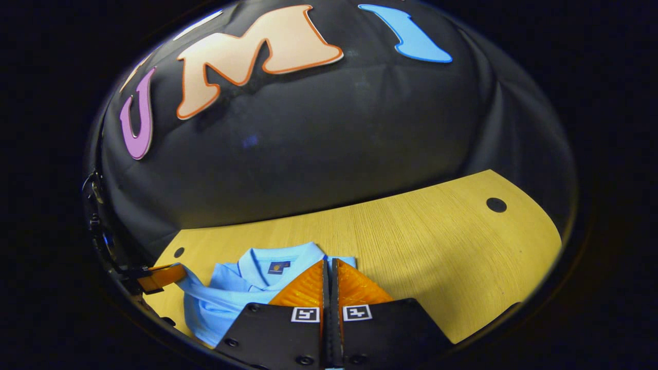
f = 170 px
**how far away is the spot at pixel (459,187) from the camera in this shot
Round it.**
Maybe 12 inches.

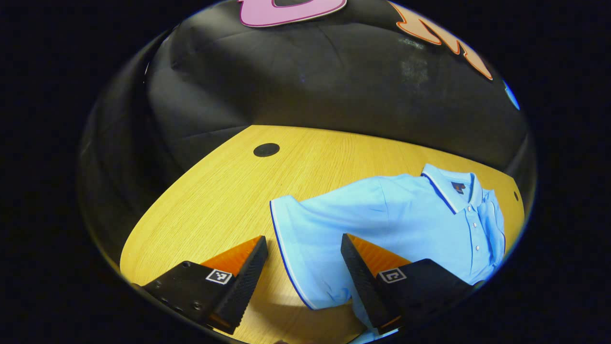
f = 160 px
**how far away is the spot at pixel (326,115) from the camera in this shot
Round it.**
Maybe 12 inches.

